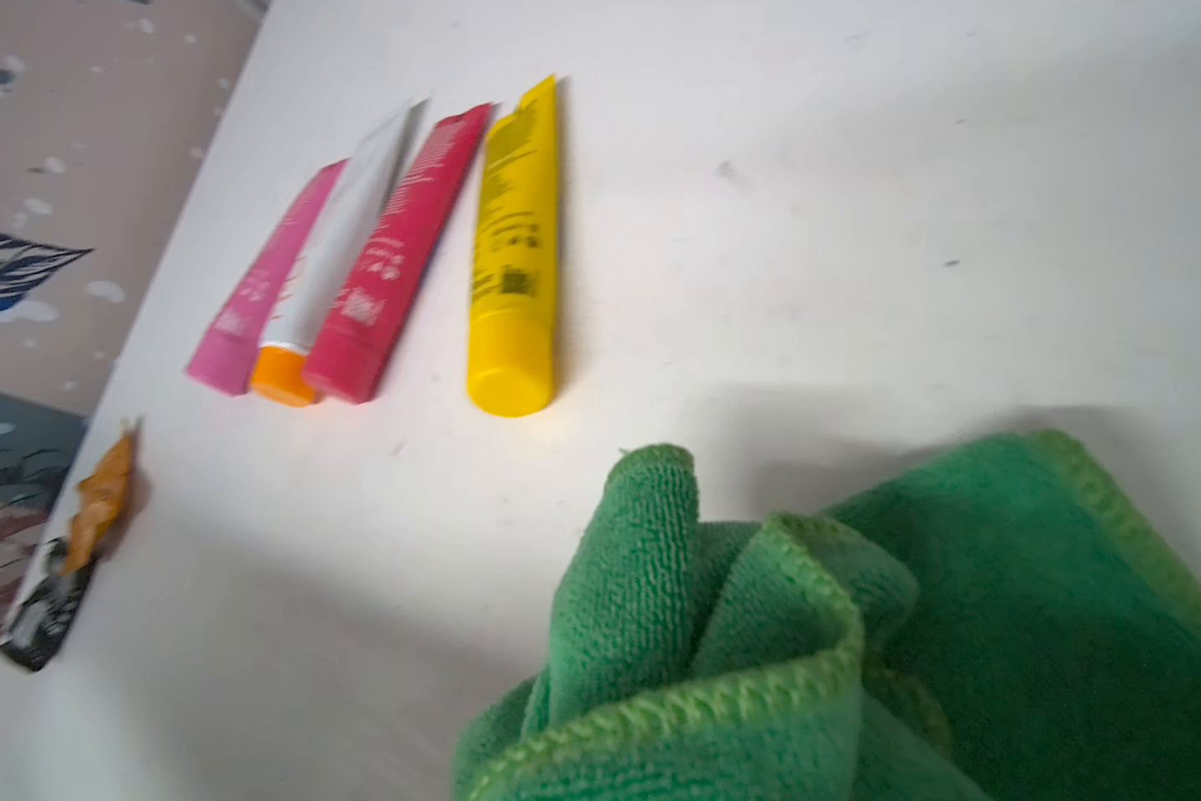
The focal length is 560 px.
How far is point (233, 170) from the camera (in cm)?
49.2
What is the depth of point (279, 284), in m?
0.317
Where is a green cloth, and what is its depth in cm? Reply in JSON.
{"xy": [952, 677], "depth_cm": 9.5}
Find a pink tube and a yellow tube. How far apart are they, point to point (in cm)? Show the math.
Pink tube: pixel (226, 355), depth ≈ 32.9 cm
Yellow tube: pixel (516, 232), depth ≈ 19.7 cm
Offset in the image plane ≈ 19.1 cm
Depth offset = 32.9 - 19.7 = 13.2 cm
Straight-line distance = √(offset in the image plane² + depth offset²) = √(19.1² + 13.2²) = 23.2 cm
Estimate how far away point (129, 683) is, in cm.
31.2
